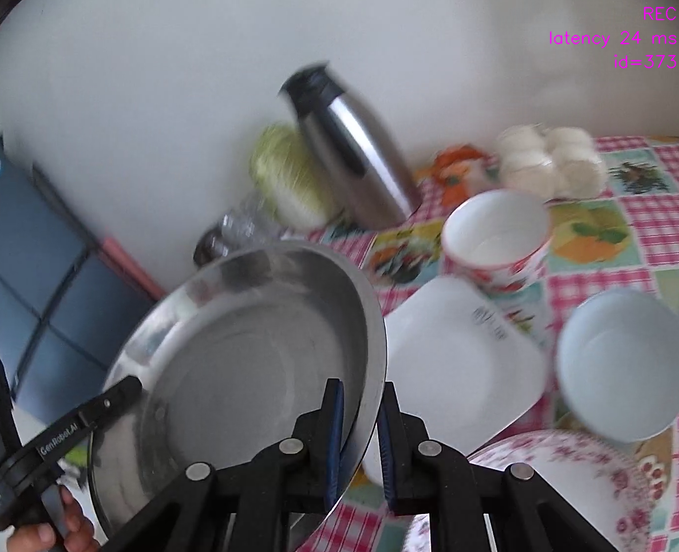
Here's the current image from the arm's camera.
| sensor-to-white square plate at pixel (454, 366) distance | 0.248 meters. |
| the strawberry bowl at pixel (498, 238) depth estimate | 0.319 meters. |
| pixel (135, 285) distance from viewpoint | 1.288 meters. |
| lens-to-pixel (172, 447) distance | 0.169 meters. |
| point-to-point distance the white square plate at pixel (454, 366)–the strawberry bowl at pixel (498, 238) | 0.167 meters. |
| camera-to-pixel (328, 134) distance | 0.336 meters. |
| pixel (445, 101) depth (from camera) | 0.455 meters. |
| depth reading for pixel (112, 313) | 1.108 meters. |
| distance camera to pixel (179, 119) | 0.645 meters. |
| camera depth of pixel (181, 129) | 0.667 meters. |
